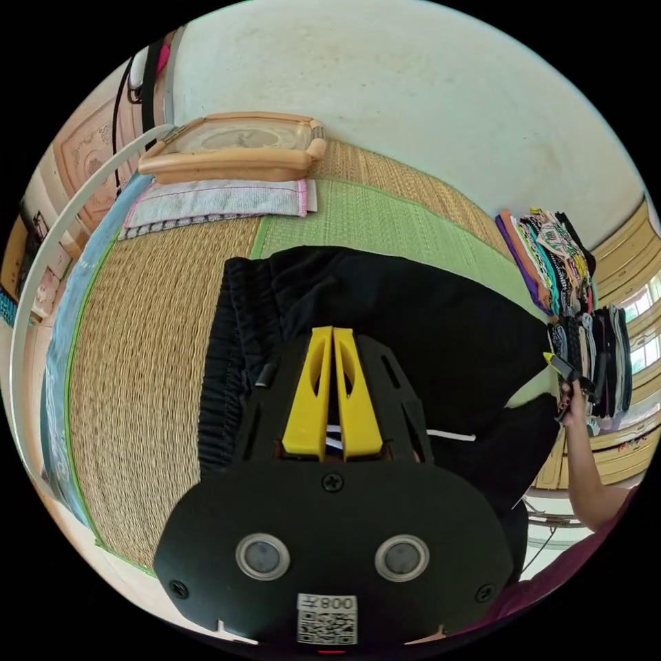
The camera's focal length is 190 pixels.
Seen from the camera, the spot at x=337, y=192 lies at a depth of 370mm.
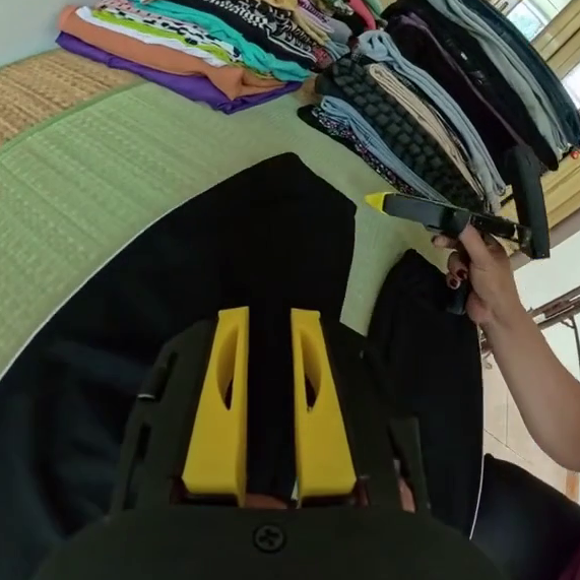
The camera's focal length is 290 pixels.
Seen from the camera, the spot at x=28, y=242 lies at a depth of 228mm.
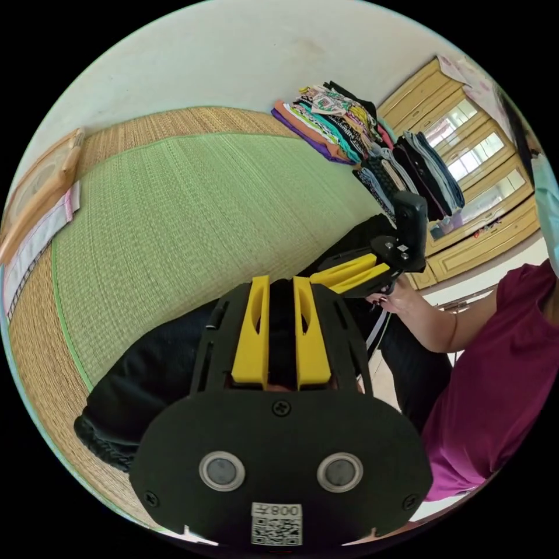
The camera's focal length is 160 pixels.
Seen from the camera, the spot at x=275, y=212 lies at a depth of 396mm.
